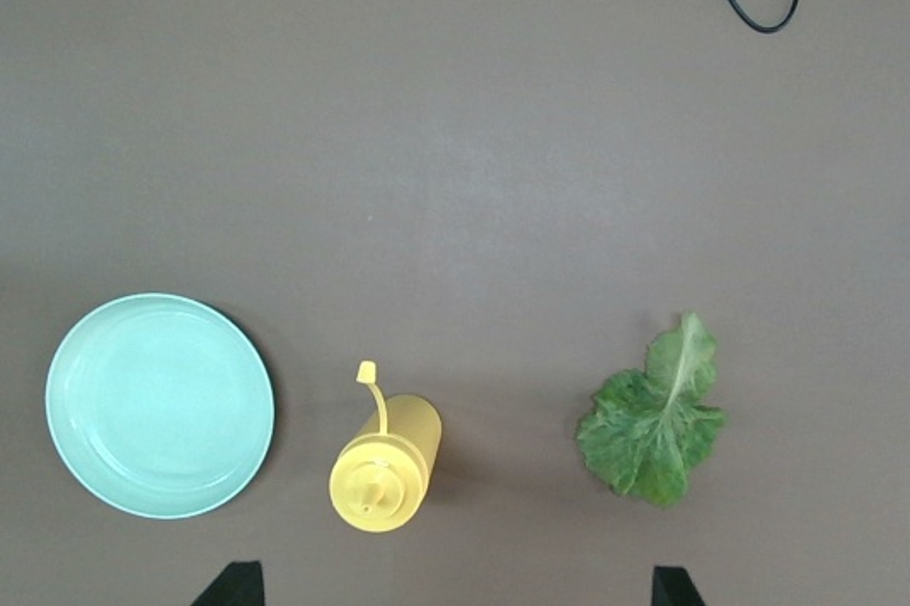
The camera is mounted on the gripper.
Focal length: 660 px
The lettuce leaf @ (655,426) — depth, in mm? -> Around 574 millimeters.
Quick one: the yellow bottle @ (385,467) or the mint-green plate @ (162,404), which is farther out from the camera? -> Farther: the mint-green plate
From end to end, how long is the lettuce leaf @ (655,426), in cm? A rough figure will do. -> My estimate is 16 centimeters.
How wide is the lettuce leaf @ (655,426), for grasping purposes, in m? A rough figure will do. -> Roughly 0.11 meters.
